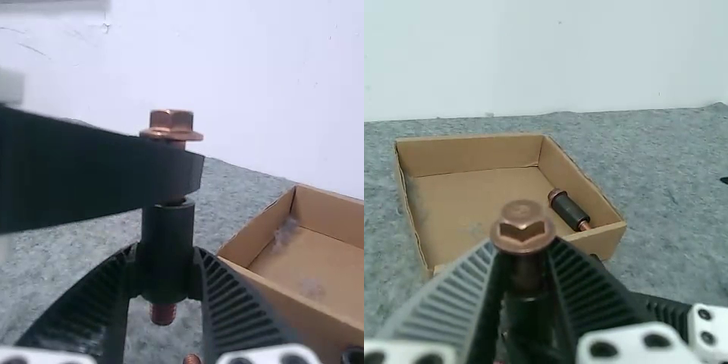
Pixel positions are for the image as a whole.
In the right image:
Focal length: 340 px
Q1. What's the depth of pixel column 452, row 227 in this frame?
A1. 30.7 cm

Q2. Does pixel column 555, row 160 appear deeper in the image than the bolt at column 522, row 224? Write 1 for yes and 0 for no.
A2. 1

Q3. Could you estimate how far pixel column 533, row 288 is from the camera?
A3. 11.7 cm

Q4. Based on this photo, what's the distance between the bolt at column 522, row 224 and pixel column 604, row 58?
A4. 48.7 cm

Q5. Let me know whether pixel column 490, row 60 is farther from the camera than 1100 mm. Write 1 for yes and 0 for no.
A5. 0

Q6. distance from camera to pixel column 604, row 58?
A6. 53.8 cm

